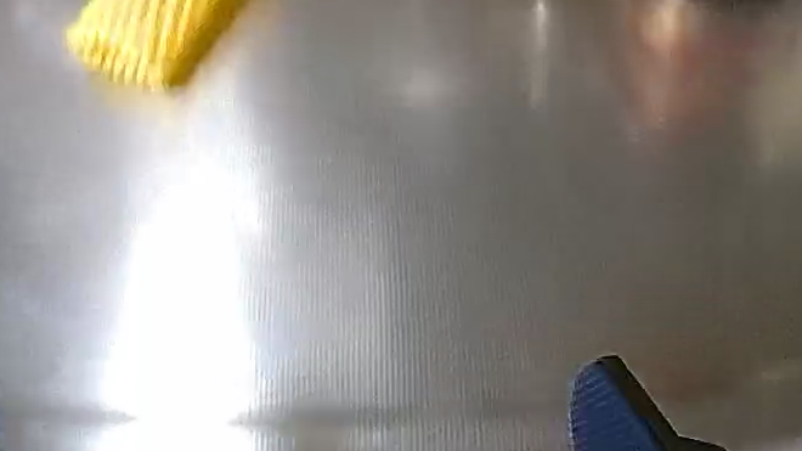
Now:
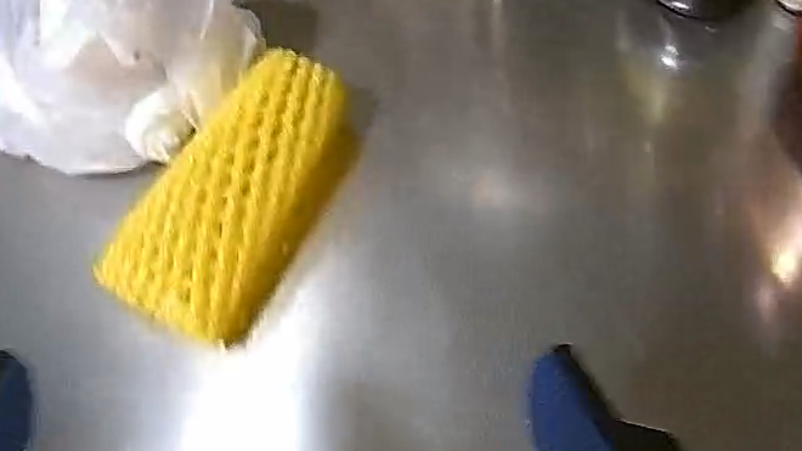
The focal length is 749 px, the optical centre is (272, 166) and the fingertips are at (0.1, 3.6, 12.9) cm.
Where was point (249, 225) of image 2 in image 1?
out of view
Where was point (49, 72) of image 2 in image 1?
out of view
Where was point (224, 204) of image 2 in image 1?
out of view
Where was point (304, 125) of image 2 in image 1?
out of view
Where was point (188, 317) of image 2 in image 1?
[141, 59]
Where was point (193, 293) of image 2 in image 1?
[145, 42]
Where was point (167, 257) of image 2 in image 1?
[125, 18]
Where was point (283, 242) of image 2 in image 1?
[220, 11]
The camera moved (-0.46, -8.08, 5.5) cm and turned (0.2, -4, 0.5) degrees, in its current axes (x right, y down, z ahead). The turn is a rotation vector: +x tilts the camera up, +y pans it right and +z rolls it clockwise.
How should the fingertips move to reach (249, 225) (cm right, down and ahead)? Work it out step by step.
In image 1: out of view, so can't triangulate
Depth by eye ≈ 21.9 cm
Right of the camera = (x - centre x) · depth / focal length = (249 - 272) · 21.9 / 749 = -0.7 cm
Down from the camera = (y - centre y) · depth / focal length = (225 - 166) · 21.9 / 749 = 1.7 cm
From the fingertips = (right, down, depth) - fingertips = (-0.7, 1.7, 21.9) - (0.1, 3.6, 12.9) = (-0.8, -1.9, 9.0) cm
Between the fingers? no
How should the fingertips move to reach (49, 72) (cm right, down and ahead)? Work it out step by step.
In image 1: out of view, so can't triangulate
Depth by eye ≈ 22.9 cm
Right of the camera ≈ -7.1 cm
Down from the camera ≈ -3.0 cm
From the fingertips = (right, down, depth) - fingertips = (-7.1, -3.0, 22.9) - (0.1, 3.6, 12.9) = (-7.2, -6.6, 10.0) cm
Between the fingers? no
